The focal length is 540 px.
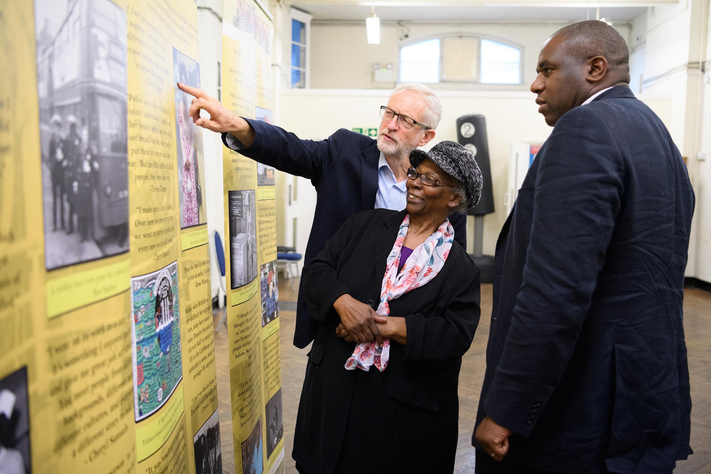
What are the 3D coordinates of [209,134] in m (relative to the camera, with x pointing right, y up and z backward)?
(-1.61, 1.13, -5.98)

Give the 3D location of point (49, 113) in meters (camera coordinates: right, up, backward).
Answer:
(-0.47, 0.19, -0.84)

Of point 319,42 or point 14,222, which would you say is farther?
point 319,42

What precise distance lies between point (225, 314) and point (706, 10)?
891 centimetres

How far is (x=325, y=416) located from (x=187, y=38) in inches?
49.1

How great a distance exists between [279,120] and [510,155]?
4.13 m

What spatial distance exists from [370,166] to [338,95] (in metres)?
7.75

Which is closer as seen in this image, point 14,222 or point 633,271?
point 14,222

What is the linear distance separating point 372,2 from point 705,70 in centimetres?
556

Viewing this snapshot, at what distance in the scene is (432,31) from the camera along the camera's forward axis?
12.2m

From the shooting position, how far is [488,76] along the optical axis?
12.3 meters

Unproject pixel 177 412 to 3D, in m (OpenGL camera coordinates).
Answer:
(-0.48, -0.47, -1.46)

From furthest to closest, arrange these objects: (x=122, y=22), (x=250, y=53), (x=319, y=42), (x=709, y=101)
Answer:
(x=319, y=42) → (x=709, y=101) → (x=250, y=53) → (x=122, y=22)

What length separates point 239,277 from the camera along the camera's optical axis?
6.66 ft

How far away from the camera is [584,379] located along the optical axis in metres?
1.22

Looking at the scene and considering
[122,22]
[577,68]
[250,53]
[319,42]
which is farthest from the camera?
[319,42]

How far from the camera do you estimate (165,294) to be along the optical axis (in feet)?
4.50

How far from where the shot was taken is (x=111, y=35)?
104 centimetres

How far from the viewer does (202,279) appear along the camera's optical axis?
67.1 inches

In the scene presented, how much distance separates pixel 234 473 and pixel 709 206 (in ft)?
29.0

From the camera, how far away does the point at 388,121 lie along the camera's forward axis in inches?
86.3

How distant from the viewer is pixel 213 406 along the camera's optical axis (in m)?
1.84
